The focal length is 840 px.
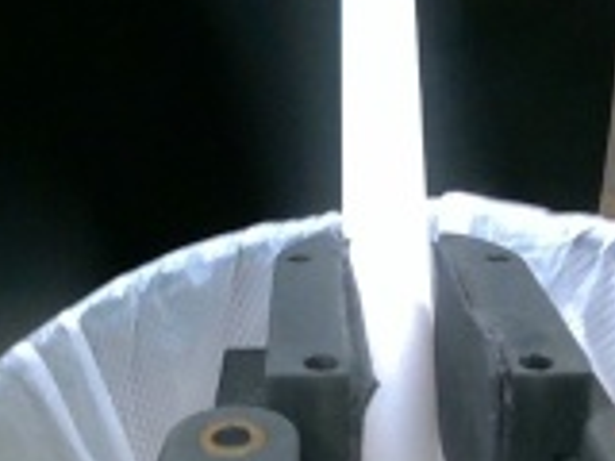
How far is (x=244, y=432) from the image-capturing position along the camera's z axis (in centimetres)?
7.4

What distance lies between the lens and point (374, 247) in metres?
0.12

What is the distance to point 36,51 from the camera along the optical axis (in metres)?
1.09

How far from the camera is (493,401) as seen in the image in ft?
0.26

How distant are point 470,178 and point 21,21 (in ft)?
2.44

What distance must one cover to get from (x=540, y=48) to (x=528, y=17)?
0.179ft

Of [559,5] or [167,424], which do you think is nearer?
[167,424]

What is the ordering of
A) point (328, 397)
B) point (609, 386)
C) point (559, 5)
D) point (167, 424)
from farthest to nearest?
point (559, 5)
point (167, 424)
point (609, 386)
point (328, 397)

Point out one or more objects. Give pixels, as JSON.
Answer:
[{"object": "tube", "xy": [386, 24]}]

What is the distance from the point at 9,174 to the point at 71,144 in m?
0.09

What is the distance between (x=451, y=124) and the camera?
1.36m

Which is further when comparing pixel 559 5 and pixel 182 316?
pixel 559 5

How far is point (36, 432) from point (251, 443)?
0.613 ft

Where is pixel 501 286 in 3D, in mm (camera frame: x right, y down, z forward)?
(22, 6, 94)

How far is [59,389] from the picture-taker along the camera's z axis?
9.80 inches

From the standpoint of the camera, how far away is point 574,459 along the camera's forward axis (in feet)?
0.25

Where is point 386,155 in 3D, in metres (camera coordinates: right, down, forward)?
(0.012, -0.011, 0.124)

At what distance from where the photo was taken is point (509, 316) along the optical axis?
87mm
